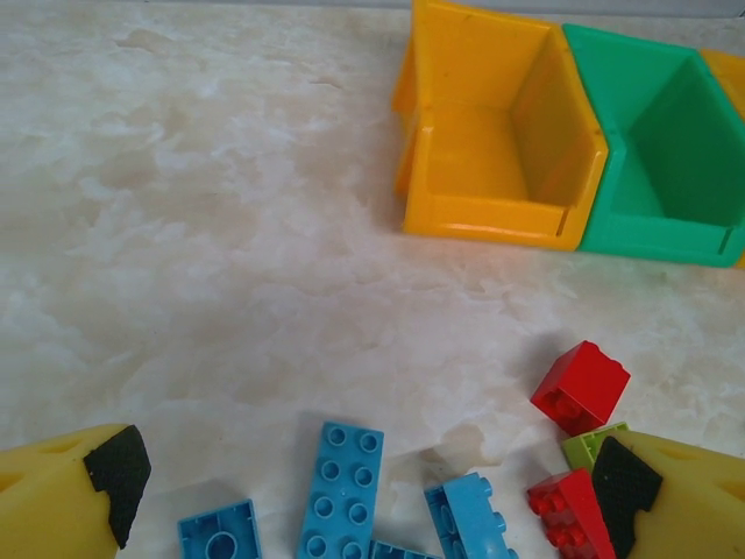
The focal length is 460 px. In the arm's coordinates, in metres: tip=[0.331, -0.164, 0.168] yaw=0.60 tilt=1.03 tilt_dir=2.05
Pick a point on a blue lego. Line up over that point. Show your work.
Blue lego: pixel (340, 511)
Going straight down, the gripper lands at: (305, 516)
Offset right in the image ≈ 0.015 m
Offset up in the image ≈ 0.003 m
Image right, in the arm's axes = (cos(yaw), sin(yaw)) = (cos(0.60), sin(0.60)) = (0.825, 0.565)
Image up, in the arm's axes = (-sin(yaw), cos(yaw)) = (-0.565, 0.825)
Move = offset right × image right + offset up × image up = 0.015 × (0.825, 0.565) + 0.003 × (-0.565, 0.825) = (0.011, 0.011) m
Target = tip + move = (0.331, -0.164) + (0.011, 0.011) = (0.342, -0.153) m
Length of the move = √(0.011² + 0.011²) = 0.016 m
Lined up before moving (within 0.02 m)? 0.016 < 0.02, so yes
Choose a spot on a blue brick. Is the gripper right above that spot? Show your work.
Blue brick: pixel (224, 532)
Going straight down, the gripper lands at: (305, 516)
Offset right in the image ≈ -0.035 m
Offset up in the image ≈ -0.007 m
Image right, in the arm's axes = (cos(yaw), sin(yaw)) = (cos(0.60), sin(0.60)) = (0.825, 0.565)
Image up, in the arm's axes = (-sin(yaw), cos(yaw)) = (-0.565, 0.825)
Move = offset right × image right + offset up × image up = -0.035 × (0.825, 0.565) + (-0.007) × (-0.565, 0.825) = (-0.025, -0.026) m
Target = tip + move = (0.331, -0.164) + (-0.025, -0.026) = (0.306, -0.190) m
Length of the move = √((-0.025)² + (-0.026)²) = 0.036 m
Lined up (within 0.02 m)? 0.036 ≥ 0.02, so no
